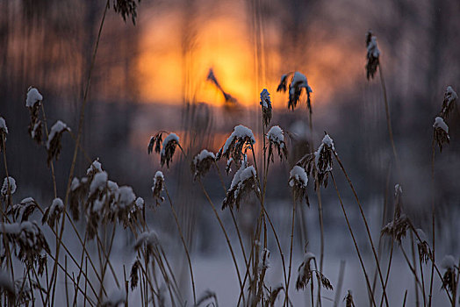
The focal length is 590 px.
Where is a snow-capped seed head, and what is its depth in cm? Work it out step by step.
Pixel: (371, 55)
Edges: (370, 30), (372, 78)
Size in the image = sqrt((372 - 370)^2 + (78 - 30)^2) = 48 px
True size ≈ 13.0 cm
Distance = focal length * true size / size in the image = 590 * 13.0 / 48 = 159.8 cm
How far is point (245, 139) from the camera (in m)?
1.77
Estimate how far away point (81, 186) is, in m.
1.50
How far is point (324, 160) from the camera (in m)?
1.72
